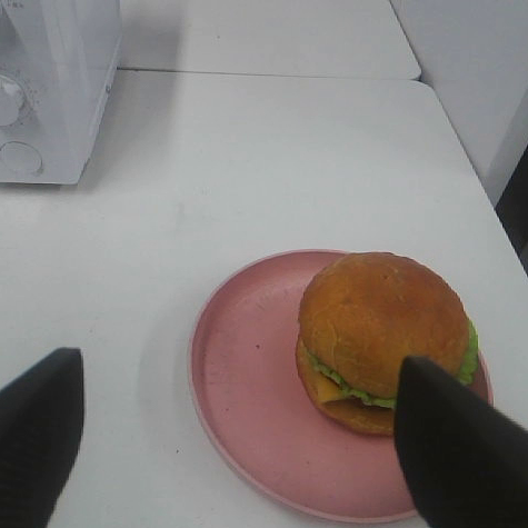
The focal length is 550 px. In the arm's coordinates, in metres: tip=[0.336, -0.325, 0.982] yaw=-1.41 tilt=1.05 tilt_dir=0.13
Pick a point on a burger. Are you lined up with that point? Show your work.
Burger: pixel (382, 322)
Going straight down, the gripper lands: below the picture
Gap right in the picture ≈ 0.084 m
Gap up in the picture ≈ 0.104 m
Picture right, in the arm's axes = (cos(yaw), sin(yaw)) = (cos(-1.41), sin(-1.41)) = (0.160, -0.987)
Picture up, in the arm's axes = (-sin(yaw), cos(yaw)) = (0.987, 0.160)
Move = gap right × picture right + gap up × picture up = 0.084 × (0.160, -0.987) + 0.104 × (0.987, 0.160) = (0.116, -0.066) m
New position = tip + move = (0.336, -0.325) + (0.116, -0.066) = (0.452, -0.391) m
Distance to move = √(0.116² + (-0.066)²) = 0.133 m
Lined up (within 0.02 m)? 0.133 ≥ 0.02, so no
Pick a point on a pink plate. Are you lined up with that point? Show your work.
Pink plate: pixel (247, 379)
Going straight down, the gripper lands: below the picture
Gap right in the picture ≈ 0.018 m
Gap up in the picture ≈ 0.120 m
Picture right, in the arm's axes = (cos(yaw), sin(yaw)) = (cos(-1.41), sin(-1.41)) = (0.160, -0.987)
Picture up, in the arm's axes = (-sin(yaw), cos(yaw)) = (0.987, 0.160)
Move = gap right × picture right + gap up × picture up = 0.018 × (0.160, -0.987) + 0.120 × (0.987, 0.160) = (0.121, 0.001) m
New position = tip + move = (0.336, -0.325) + (0.121, 0.001) = (0.457, -0.324) m
Distance to move = √(0.121² + 0.001²) = 0.121 m
Lined up (within 0.02 m)? 0.121 ≥ 0.02, so no
